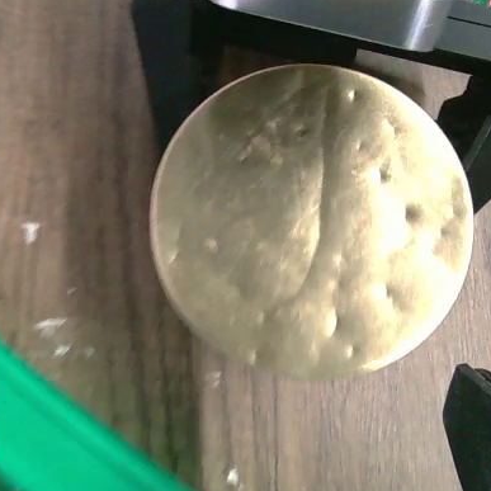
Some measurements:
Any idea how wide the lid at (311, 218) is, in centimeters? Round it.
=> 8 cm
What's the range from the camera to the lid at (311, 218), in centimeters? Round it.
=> 12 cm
